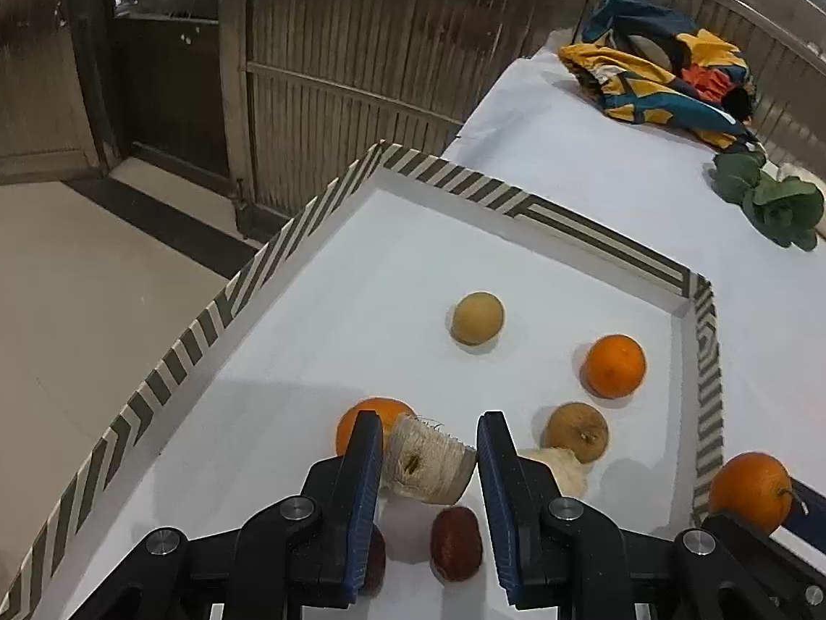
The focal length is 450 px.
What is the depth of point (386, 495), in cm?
16.7
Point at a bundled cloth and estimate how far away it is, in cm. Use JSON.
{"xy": [648, 64], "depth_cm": 42.8}
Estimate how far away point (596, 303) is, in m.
0.253
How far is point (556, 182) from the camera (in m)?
0.334
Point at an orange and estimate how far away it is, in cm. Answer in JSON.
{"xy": [615, 361], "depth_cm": 19.7}
